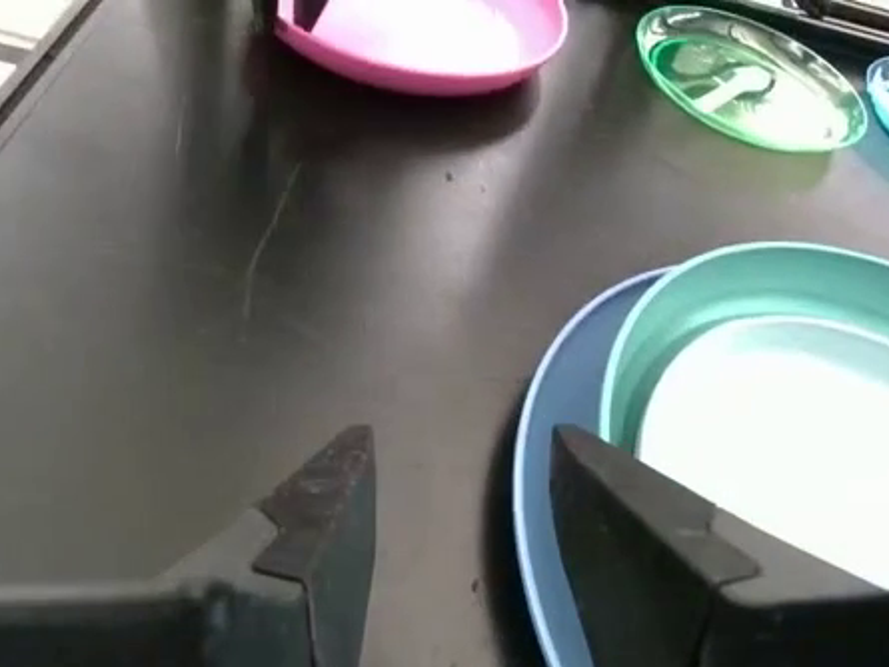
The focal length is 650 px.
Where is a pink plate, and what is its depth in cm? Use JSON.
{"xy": [446, 48], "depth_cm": 39.8}
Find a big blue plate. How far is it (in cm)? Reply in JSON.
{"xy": [562, 402], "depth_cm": 24.7}
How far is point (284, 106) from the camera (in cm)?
34.0
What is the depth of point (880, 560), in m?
0.227
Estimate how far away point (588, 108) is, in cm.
39.1
